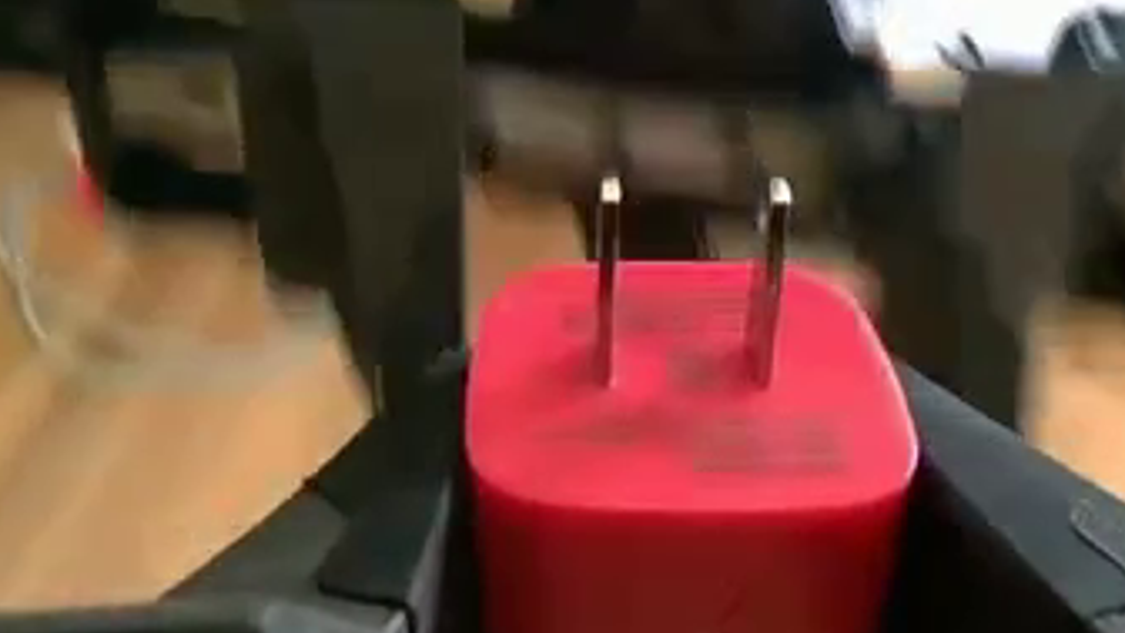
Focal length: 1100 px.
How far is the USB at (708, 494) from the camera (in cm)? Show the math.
True span ≈ 3.0 cm
Edges: (470, 494), (905, 494)
Span in the image = 905 - 470 = 435 px
Depth = focal length × true span / span in the image = 1100 × 3.0 / 435 = 7.6 cm
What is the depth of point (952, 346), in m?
0.132
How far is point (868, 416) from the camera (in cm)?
8.1
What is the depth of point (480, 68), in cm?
16.2
